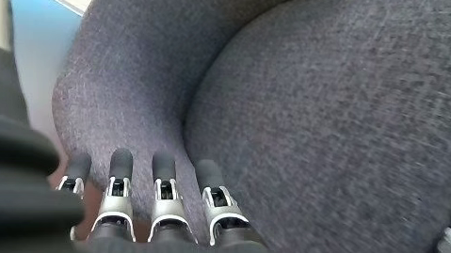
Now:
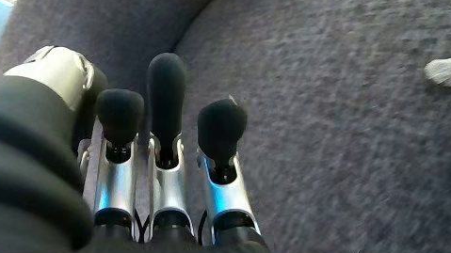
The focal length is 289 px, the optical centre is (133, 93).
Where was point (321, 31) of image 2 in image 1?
[342, 64]
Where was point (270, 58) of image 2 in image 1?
[301, 80]
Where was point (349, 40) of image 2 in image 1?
[362, 75]
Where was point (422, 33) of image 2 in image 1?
[414, 76]
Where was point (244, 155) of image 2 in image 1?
[273, 155]
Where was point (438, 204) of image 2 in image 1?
[407, 196]
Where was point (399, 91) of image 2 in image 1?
[392, 117]
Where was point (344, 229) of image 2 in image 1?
[342, 211]
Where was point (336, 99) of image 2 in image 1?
[347, 118]
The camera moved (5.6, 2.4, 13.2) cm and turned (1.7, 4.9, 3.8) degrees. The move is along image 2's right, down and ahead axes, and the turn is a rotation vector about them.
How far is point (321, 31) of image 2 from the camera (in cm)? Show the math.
Same point in image 1: (342, 64)
Lens distortion: too large to triangulate
Depth ≈ 35.2 cm
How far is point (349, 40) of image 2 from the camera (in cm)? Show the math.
Same point in image 1: (362, 75)
Lens distortion: too large to triangulate
Depth ≈ 31.6 cm
